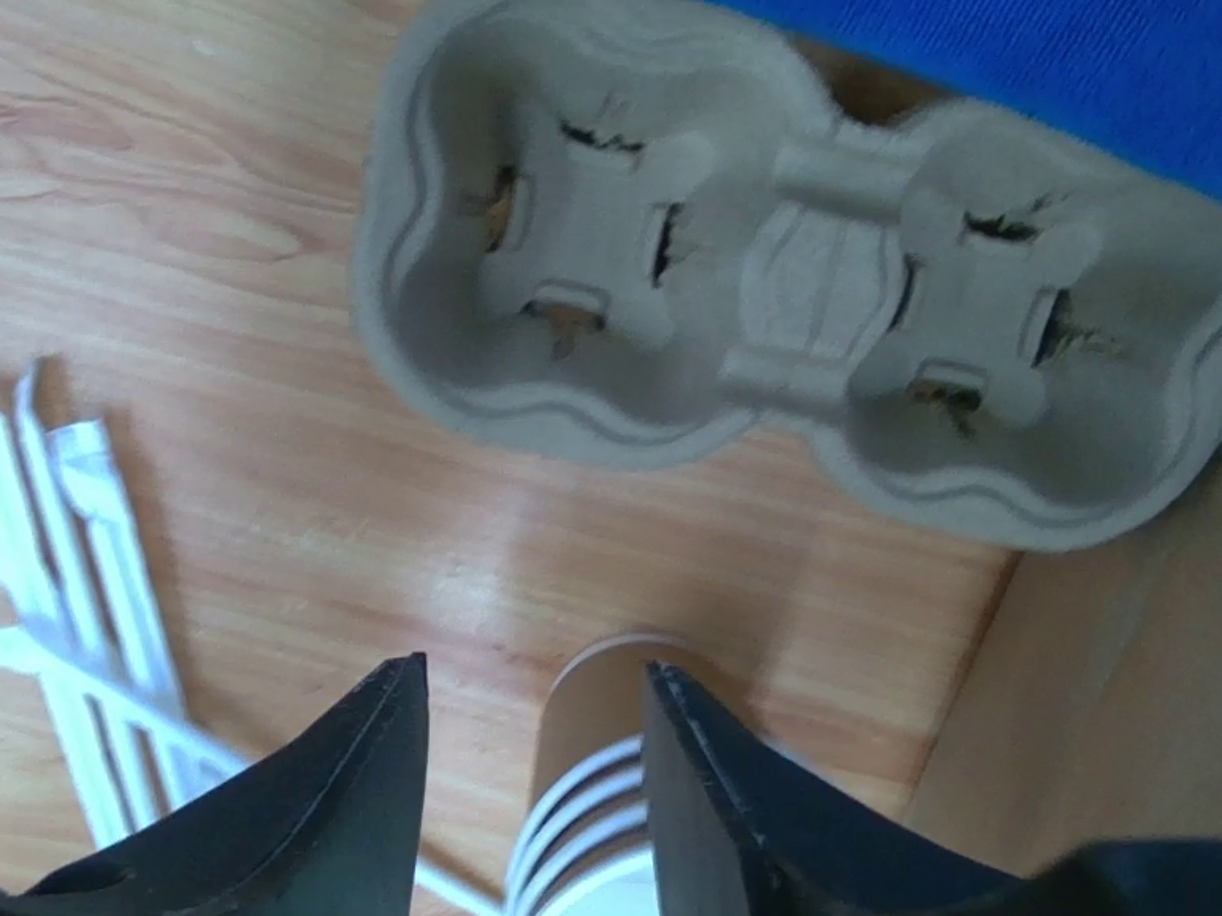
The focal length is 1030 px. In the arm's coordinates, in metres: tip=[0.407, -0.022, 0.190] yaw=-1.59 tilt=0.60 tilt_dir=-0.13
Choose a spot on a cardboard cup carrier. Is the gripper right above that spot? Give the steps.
Cardboard cup carrier: at (810, 255)
Going straight down, the gripper lands at: (498, 463)
Gap right in the image: about 0.070 m
Gap up in the image: about 0.059 m
Image right, in the arm's axes = (cos(yaw), sin(yaw)) = (cos(-1.59), sin(-1.59)) = (-0.019, -1.000)
Image up, in the arm's axes = (-sin(yaw), cos(yaw)) = (1.000, -0.019)
Move = gap right * image right + gap up * image up = 0.070 * (-0.019, -1.000) + 0.059 * (1.000, -0.019) = (0.058, -0.071) m
Target = tip + move = (0.407, -0.022) + (0.058, -0.071) = (0.465, -0.093) m
Length of the move = sqrt(0.058^2 + (-0.071)^2) = 0.092 m
Lined up (within 0.02 m)? 0.092 >= 0.02, so no
